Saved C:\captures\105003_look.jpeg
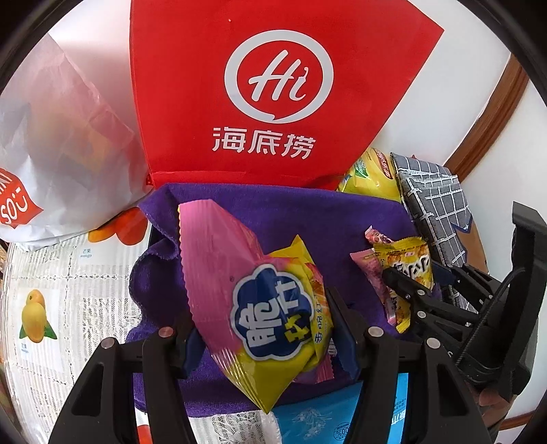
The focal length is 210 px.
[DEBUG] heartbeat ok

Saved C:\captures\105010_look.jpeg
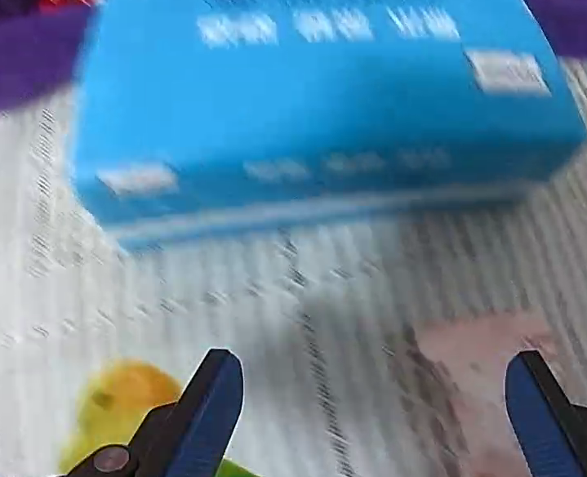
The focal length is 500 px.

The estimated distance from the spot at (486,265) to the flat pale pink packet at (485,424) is 6.6 centimeters.
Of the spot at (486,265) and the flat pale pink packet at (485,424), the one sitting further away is the spot at (486,265).
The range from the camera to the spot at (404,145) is 13.1 centimeters.
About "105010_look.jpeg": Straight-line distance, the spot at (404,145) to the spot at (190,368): 9.6 centimeters.
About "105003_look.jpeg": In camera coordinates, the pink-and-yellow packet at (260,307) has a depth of 8.3 centimeters.
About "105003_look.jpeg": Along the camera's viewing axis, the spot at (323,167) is 21.5 centimeters out.
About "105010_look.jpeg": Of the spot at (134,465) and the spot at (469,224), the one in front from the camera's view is the spot at (134,465).
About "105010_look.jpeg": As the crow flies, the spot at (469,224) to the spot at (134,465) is 14.8 centimeters.
